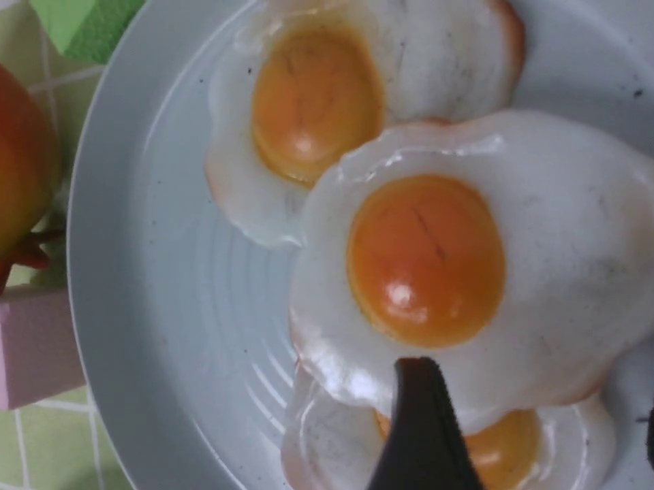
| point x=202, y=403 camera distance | 19.4 cm |
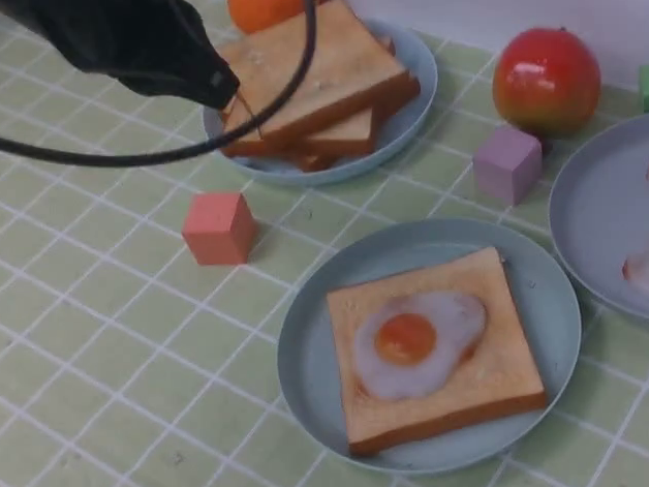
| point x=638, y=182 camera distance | 61.7 cm |
